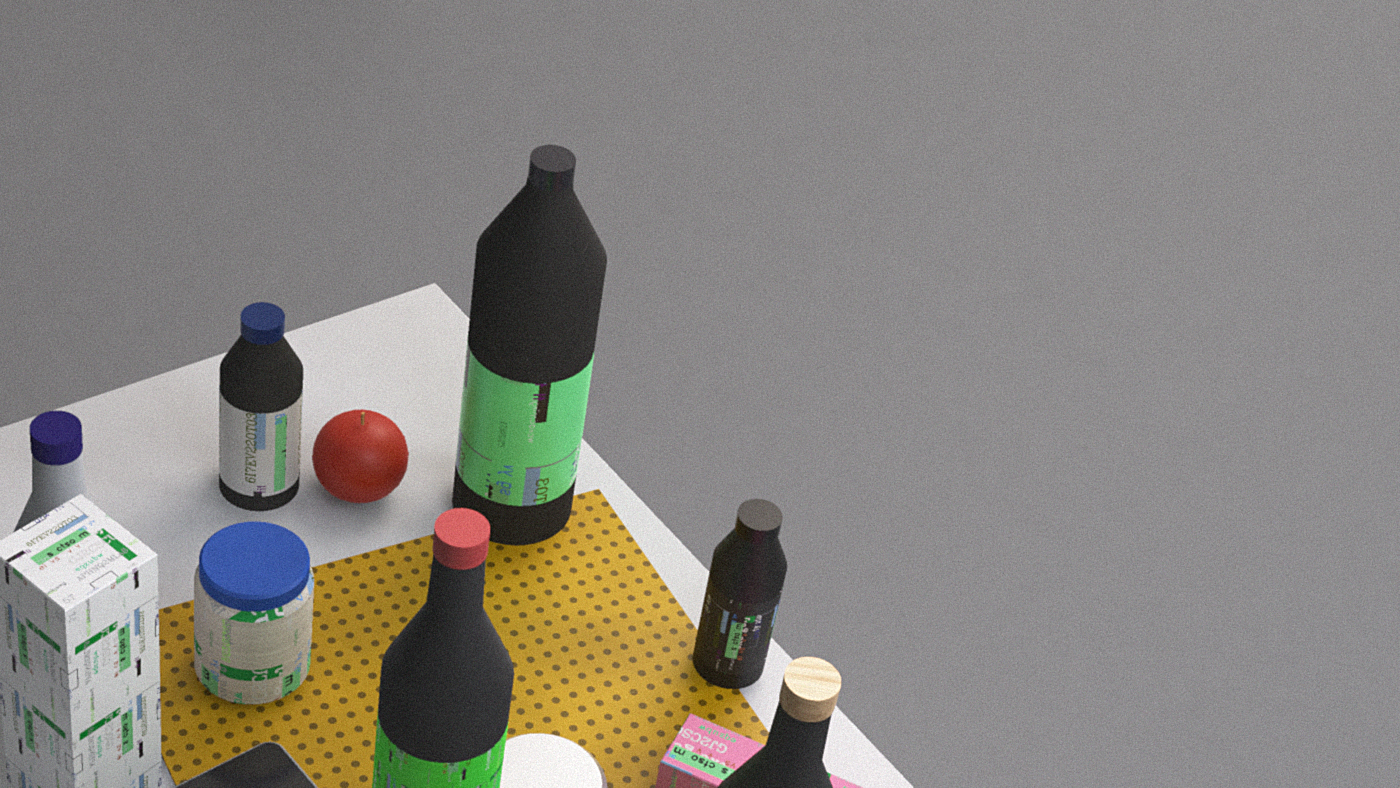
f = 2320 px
| the box at [79, 653] distance from lens | 1.33 m. |
| the jar at [253, 613] distance from lens | 1.47 m. |
| the bottle at [529, 356] distance from lens | 1.56 m. |
| point [273, 784] distance from lens | 1.47 m. |
| point [71, 235] distance from lens | 3.14 m. |
| point [519, 539] distance from lens | 1.67 m. |
